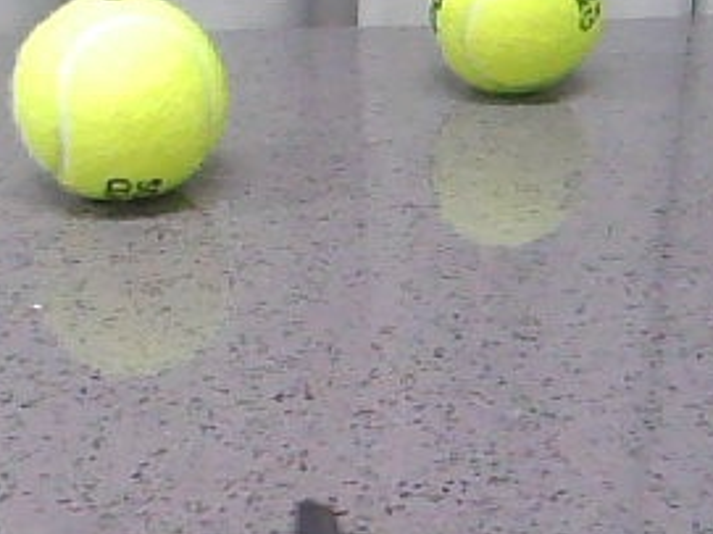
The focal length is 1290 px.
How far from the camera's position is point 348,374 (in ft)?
1.031

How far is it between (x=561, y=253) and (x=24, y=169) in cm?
19.8

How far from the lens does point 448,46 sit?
519 mm

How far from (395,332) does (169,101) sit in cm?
11.5

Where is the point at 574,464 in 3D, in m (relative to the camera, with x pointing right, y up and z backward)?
(0.046, -0.042, -0.275)

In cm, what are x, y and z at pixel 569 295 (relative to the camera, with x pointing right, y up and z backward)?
(5.7, -0.8, -35.2)

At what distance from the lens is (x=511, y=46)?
0.501 meters

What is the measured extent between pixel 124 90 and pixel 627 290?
6.30 inches

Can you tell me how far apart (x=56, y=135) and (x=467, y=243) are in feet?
0.430

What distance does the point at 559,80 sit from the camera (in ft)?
1.776

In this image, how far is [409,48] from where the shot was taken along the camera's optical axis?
602 millimetres

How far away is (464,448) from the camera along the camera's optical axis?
28.1cm

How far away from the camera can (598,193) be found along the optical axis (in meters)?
0.425

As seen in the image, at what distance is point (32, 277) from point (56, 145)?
0.167 ft

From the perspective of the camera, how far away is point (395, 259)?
38.0 centimetres

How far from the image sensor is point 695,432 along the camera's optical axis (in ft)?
0.936

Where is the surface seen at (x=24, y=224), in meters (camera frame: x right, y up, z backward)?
(-0.107, 0.014, -0.411)
